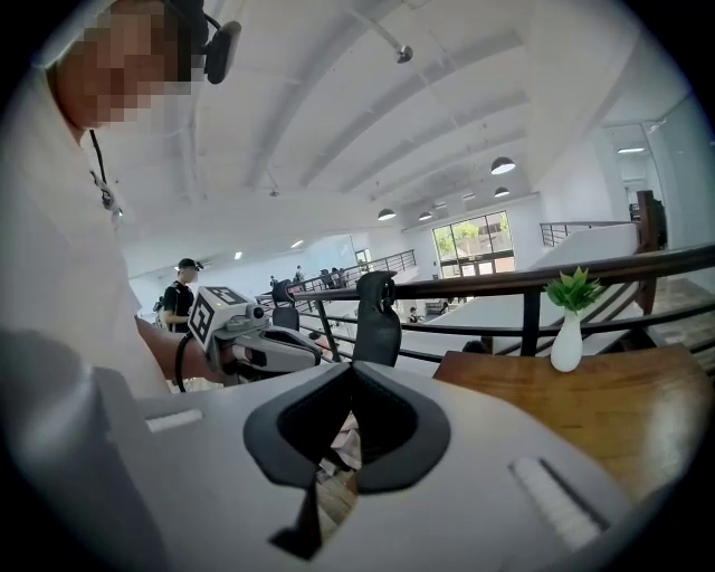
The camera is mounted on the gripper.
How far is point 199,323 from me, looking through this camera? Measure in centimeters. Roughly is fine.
Roughly 19 cm.
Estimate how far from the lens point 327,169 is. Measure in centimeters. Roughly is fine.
It's about 387 cm away.
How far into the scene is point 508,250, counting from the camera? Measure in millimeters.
Looks like 4984 mm.
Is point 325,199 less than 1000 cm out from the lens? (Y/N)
Y
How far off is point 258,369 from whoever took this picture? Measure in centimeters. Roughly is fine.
About 19 cm.
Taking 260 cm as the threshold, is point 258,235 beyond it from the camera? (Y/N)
Y
